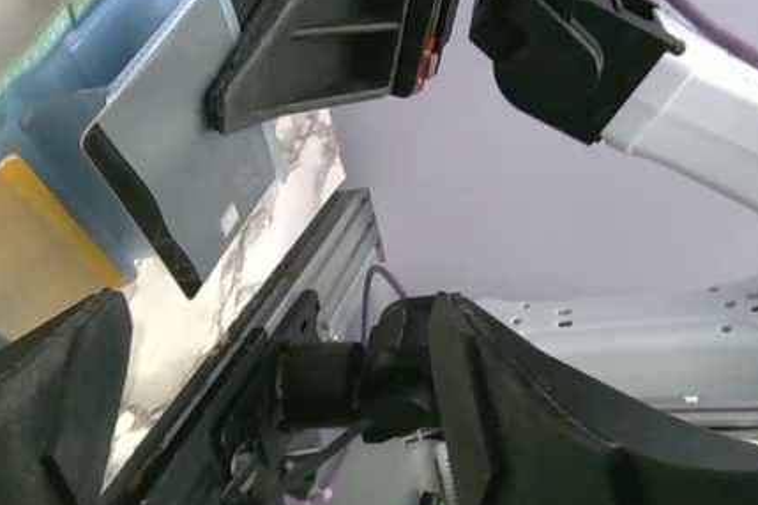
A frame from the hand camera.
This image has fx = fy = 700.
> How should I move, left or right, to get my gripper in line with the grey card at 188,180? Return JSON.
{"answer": "left"}
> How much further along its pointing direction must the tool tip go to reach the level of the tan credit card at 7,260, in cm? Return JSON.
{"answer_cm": 1.8}
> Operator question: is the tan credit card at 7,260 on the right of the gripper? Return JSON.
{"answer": false}
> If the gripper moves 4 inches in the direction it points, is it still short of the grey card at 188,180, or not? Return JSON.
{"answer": false}
